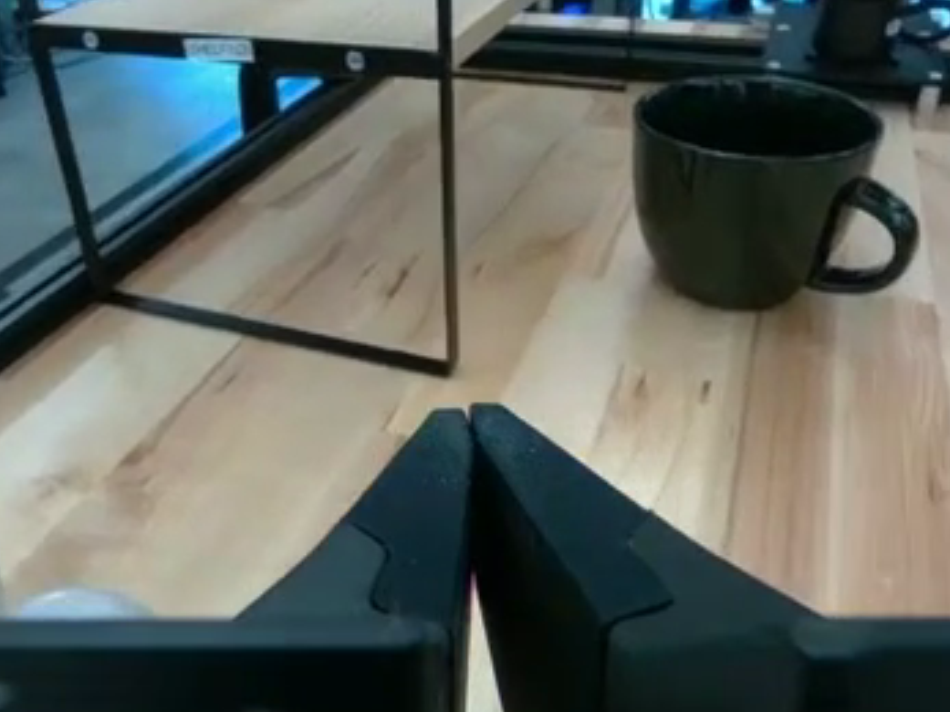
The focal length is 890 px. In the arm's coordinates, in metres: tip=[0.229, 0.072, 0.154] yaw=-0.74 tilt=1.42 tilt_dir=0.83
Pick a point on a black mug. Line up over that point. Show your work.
Black mug: pixel (756, 190)
Going straight down, the gripper lands: below the picture
Offset right in the picture ≈ 0.150 m
Offset up in the picture ≈ 0.270 m
Picture right, in the arm's axes = (cos(yaw), sin(yaw)) = (cos(-0.74), sin(-0.74)) = (0.738, -0.674)
Picture up, in the arm's axes = (-sin(yaw), cos(yaw)) = (0.674, 0.738)
Move = offset right × picture right + offset up × picture up = 0.150 × (0.738, -0.674) + 0.270 × (0.674, 0.738) = (0.293, 0.098) m
Goal = tip + move = (0.229, 0.072) + (0.293, 0.098) = (0.522, 0.170) m
Length of the move = √(0.293² + 0.098²) = 0.309 m
Lined up to begin with (within 0.02 m)? 0.309 ≥ 0.02, so no
